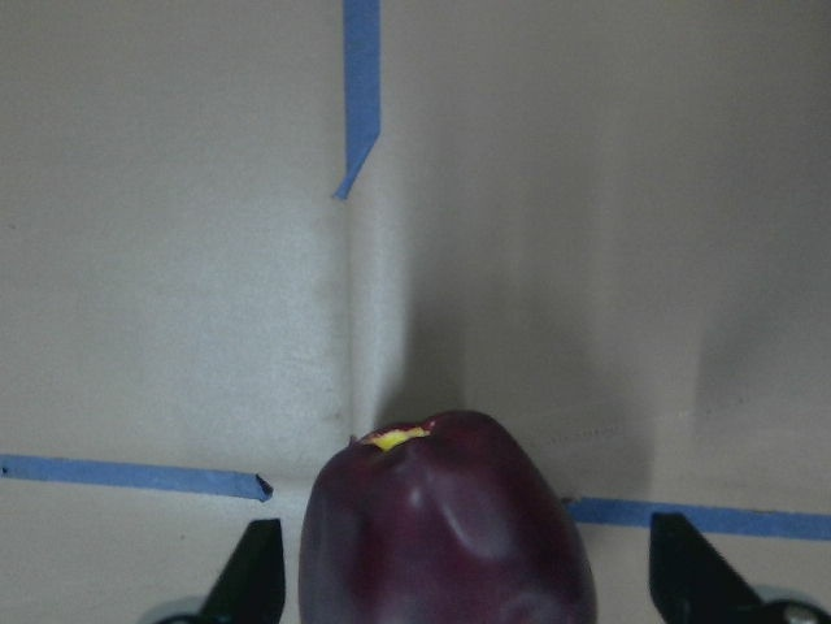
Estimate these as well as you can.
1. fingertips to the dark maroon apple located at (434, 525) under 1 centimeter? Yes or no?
No.
